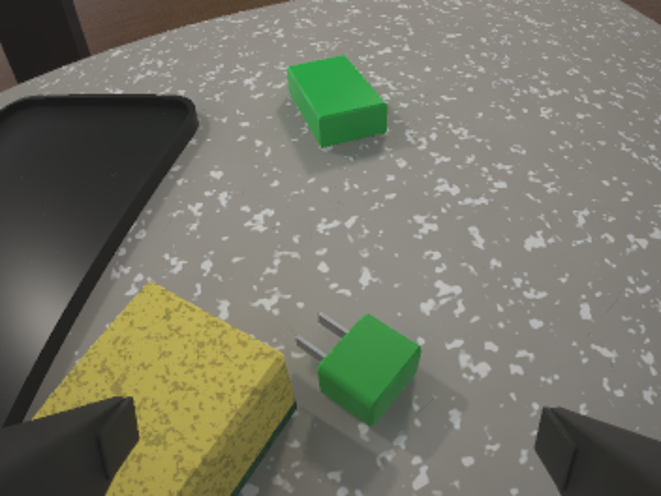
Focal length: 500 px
Q: If the end effector travels 50mm straight along where it's pointed, does it stop short of the sponge at (186, 434)?
A: No
Q: my fingertips and the plug at (365, 367): how far apart?
A: ~58mm
Q: What translation, sideways and vertical only, points the jaws at the block at (337, 100)?
A: 3mm to the left, 92mm up
Q: What's the forward offset of the block at (337, 100) from the fingertips along the tool axis?
A: ~180mm
